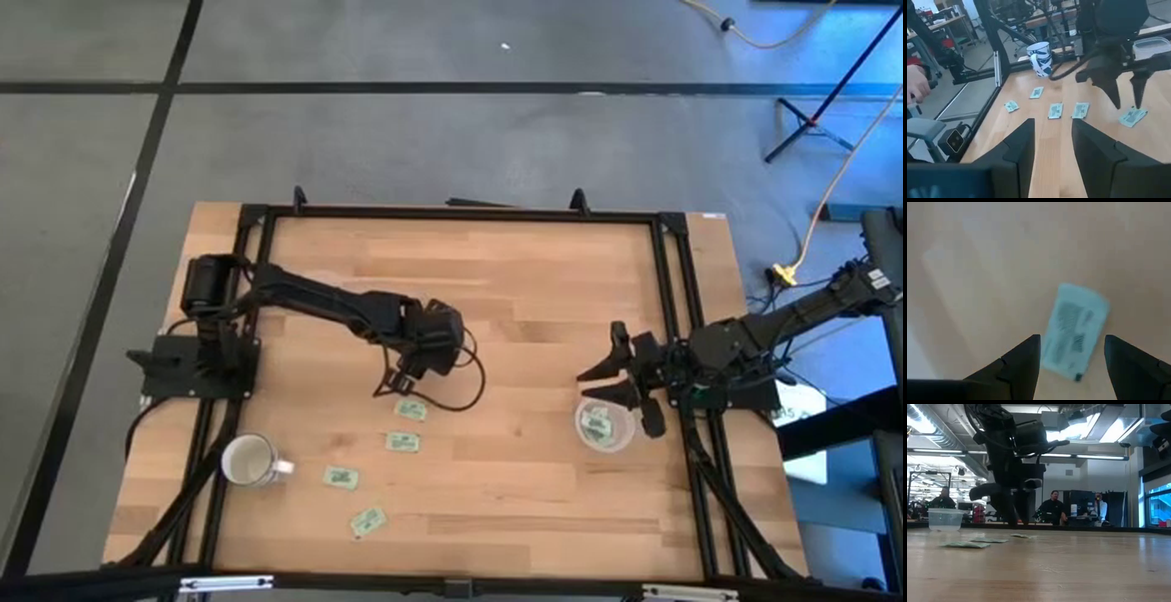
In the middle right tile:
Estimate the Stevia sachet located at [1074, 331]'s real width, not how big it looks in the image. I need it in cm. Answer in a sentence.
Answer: The span of the Stevia sachet located at [1074, 331] from edge to edge is 3.5 centimetres.
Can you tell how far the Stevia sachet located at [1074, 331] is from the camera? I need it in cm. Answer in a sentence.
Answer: Judging by eye, the Stevia sachet located at [1074, 331] is 13.1 centimetres from the camera.
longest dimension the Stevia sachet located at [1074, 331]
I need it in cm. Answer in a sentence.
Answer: The overall length of the Stevia sachet located at [1074, 331] works out to 6.3 centimetres.
